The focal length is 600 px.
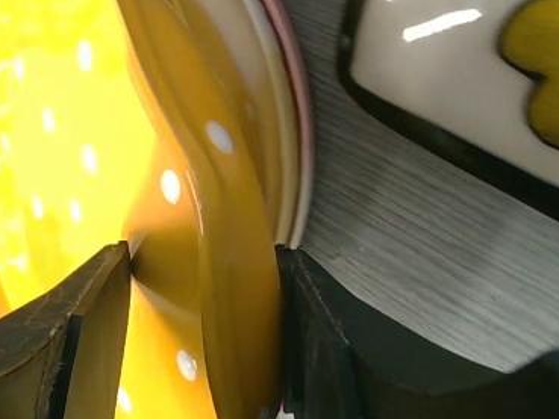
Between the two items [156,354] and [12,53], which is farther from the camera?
[12,53]

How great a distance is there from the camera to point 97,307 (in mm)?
105

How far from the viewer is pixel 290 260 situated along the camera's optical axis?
0.451ft

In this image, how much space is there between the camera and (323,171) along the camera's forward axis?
0.22m

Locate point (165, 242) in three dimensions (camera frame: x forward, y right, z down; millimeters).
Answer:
(138, -27, 8)

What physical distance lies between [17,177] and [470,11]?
0.16 m

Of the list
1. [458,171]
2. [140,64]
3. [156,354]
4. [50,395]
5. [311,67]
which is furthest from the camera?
[311,67]

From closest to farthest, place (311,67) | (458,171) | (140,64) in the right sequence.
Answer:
(140,64) < (458,171) < (311,67)

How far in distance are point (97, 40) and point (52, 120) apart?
0.04m

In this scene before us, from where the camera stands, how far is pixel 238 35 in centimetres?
19.5

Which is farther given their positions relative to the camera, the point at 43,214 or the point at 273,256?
the point at 43,214

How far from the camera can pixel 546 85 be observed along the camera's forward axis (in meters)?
0.13

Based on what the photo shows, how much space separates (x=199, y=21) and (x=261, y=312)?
0.11m

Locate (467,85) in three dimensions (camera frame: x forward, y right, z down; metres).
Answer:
(0.135, 0.041, -0.027)

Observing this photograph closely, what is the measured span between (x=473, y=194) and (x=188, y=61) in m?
0.10

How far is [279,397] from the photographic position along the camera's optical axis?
0.447 ft

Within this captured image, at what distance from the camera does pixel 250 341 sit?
12.5cm

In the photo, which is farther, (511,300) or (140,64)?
(511,300)

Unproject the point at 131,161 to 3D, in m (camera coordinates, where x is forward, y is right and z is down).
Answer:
(0.153, -0.039, -0.013)

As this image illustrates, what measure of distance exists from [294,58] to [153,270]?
9.0cm

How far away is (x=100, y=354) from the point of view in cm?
10.9

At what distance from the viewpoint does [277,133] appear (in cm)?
19.7

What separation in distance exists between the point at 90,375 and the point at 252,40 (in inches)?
5.04
